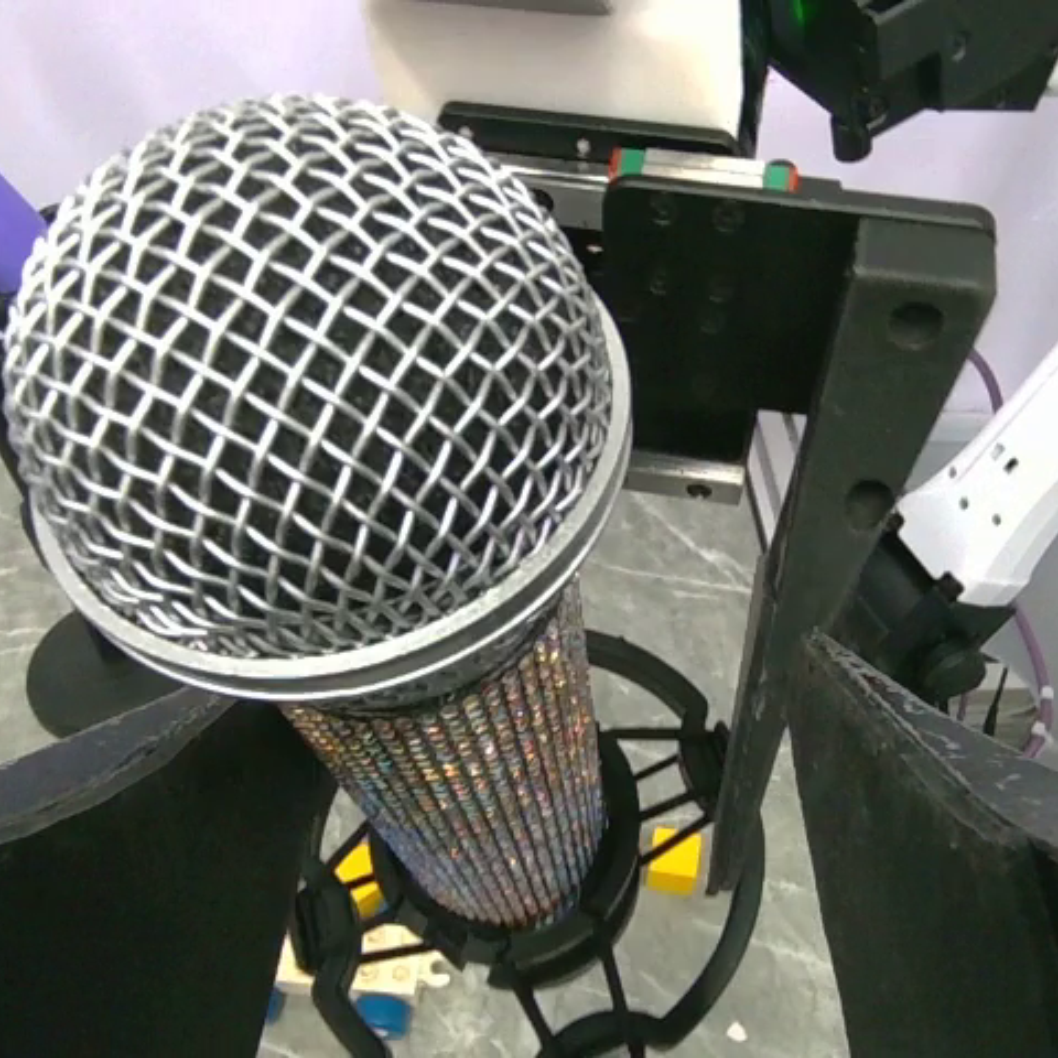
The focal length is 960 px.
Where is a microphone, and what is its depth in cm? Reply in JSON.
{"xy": [320, 373], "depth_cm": 6.9}
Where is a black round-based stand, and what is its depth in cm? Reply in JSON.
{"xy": [543, 957], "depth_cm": 18.6}
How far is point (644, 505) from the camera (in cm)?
72.0
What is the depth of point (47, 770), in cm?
8.6
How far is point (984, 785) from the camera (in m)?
0.086
